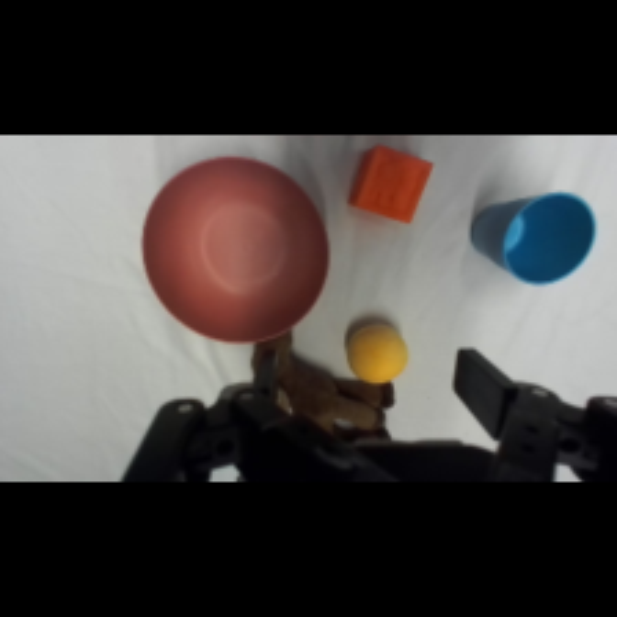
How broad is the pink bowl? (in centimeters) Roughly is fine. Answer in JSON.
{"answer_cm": 18}

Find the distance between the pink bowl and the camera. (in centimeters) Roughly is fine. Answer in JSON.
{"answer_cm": 37}

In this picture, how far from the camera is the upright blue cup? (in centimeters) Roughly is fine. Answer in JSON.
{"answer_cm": 34}

